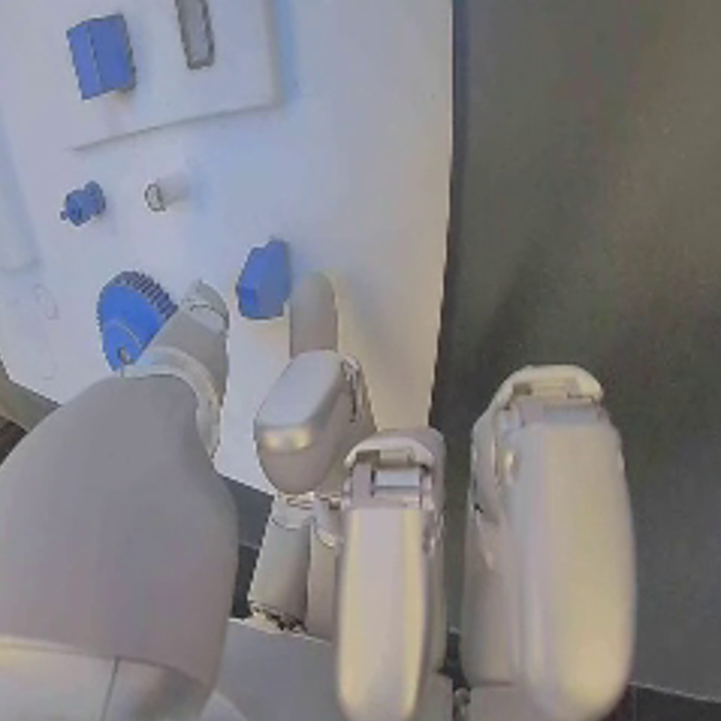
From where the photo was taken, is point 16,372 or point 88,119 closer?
point 88,119

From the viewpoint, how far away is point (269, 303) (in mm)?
137

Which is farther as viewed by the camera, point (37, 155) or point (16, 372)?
point (16, 372)

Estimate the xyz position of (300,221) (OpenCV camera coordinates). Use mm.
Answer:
(-20, -39, 139)

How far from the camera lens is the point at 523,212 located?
4.74 inches

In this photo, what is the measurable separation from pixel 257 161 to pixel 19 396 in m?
0.380

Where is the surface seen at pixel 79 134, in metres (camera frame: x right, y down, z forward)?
(-0.114, -0.083, 0.137)

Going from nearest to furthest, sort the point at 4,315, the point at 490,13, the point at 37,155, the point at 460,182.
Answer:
the point at 490,13 → the point at 460,182 → the point at 37,155 → the point at 4,315

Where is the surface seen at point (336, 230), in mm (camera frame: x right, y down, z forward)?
(-7, -35, 136)

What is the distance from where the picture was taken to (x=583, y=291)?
125mm

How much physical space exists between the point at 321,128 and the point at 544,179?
2.66 inches

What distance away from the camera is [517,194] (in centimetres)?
11.9

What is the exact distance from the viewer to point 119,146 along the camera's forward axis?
0.463 feet

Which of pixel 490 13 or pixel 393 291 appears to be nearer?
pixel 490 13

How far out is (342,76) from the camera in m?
0.111

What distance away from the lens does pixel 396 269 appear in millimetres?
137

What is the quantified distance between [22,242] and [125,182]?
4.02 inches

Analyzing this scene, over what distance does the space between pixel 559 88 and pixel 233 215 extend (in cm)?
11.3

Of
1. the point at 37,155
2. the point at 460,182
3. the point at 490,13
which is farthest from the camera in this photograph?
the point at 37,155

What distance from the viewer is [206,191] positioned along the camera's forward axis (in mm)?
142

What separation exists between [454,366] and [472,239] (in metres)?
0.039

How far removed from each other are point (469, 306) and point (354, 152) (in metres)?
0.055

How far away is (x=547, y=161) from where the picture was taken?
0.366 feet
